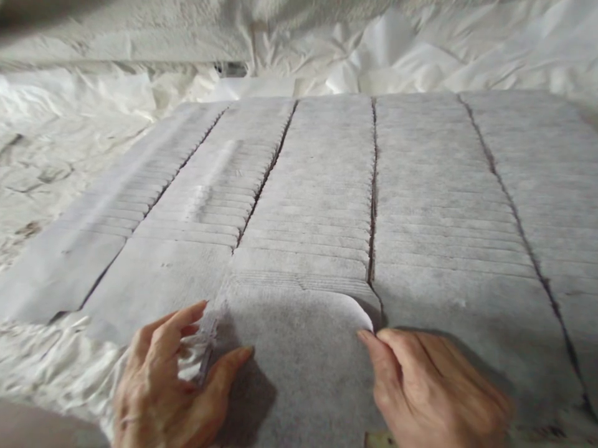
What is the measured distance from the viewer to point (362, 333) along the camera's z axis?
182mm

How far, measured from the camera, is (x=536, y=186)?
0.26m

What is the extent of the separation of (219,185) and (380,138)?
0.29 metres

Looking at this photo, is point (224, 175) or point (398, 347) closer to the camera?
point (398, 347)

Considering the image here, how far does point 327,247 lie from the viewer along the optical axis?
24.1 cm

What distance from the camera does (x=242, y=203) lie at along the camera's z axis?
11.55 inches

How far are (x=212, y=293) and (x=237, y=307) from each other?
1.68 inches

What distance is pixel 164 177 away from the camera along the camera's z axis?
347 mm

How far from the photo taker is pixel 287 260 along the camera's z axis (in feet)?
0.78

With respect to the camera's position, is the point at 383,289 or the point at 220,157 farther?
the point at 220,157

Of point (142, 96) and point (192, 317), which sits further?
point (142, 96)

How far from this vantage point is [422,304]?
20.0cm

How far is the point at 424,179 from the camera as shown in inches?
11.22

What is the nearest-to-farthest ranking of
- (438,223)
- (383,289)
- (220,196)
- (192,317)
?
(192,317) → (383,289) → (438,223) → (220,196)

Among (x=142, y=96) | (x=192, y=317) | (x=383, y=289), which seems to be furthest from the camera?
(x=142, y=96)

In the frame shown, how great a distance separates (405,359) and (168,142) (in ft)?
1.83

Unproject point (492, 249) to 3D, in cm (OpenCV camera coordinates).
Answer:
(21.3, 3.8, 22.1)

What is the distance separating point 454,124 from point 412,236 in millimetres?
301

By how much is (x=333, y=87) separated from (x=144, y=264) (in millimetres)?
613

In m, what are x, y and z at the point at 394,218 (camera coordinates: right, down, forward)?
(0.122, -0.010, 0.257)

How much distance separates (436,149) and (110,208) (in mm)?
535

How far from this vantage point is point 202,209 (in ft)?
0.95

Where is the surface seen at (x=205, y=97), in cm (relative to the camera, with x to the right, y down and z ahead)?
(-25.7, -46.3, 54.9)
